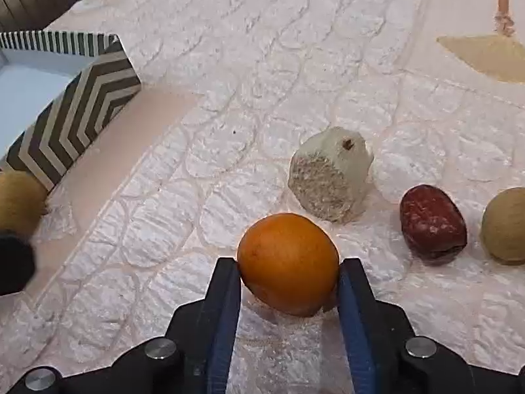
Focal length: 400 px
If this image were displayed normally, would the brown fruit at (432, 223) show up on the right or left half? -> Right.
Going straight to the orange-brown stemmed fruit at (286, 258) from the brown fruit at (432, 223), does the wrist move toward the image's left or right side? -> Left.
